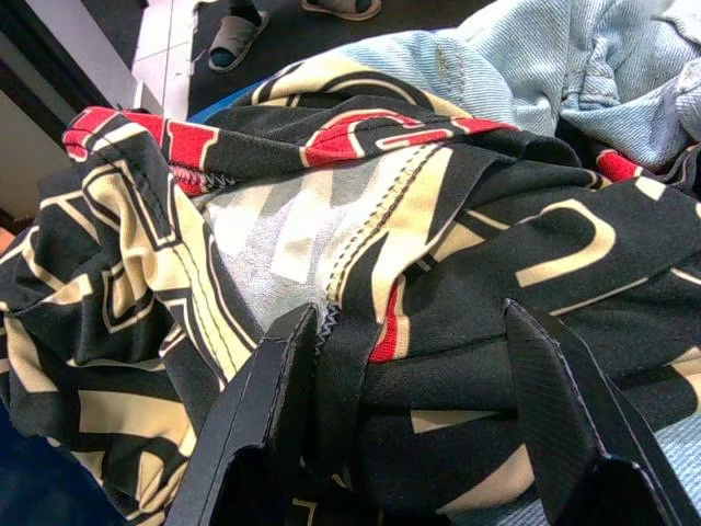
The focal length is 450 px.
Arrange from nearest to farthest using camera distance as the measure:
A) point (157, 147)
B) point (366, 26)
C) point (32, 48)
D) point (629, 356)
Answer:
point (629, 356), point (157, 147), point (32, 48), point (366, 26)

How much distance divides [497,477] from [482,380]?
23 millimetres

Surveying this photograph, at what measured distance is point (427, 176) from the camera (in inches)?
4.70

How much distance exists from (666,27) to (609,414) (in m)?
0.153

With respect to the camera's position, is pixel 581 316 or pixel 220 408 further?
pixel 581 316

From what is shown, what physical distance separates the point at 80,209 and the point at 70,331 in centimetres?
3.8

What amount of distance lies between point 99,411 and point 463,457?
116mm

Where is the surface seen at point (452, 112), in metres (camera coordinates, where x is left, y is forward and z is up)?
(-0.035, 0.157, 0.053)

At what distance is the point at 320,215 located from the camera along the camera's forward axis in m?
0.123

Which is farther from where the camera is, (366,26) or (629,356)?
(366,26)

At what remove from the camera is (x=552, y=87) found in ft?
0.530

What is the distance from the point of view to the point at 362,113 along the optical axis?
0.138m

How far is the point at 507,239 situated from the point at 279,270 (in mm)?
61

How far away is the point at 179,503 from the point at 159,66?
1.372 m

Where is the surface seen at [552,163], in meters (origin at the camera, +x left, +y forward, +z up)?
(-0.059, 0.131, 0.029)

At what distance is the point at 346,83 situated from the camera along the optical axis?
14.8 centimetres

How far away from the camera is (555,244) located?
0.363ft

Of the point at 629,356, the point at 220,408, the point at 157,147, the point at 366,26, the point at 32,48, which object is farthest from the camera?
the point at 366,26

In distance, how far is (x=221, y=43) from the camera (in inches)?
43.23

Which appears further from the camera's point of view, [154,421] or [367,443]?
[154,421]

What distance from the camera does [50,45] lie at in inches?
30.98

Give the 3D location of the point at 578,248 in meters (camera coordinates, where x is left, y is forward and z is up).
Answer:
(-0.055, 0.109, 0.004)

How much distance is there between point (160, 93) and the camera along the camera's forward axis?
1.129 metres
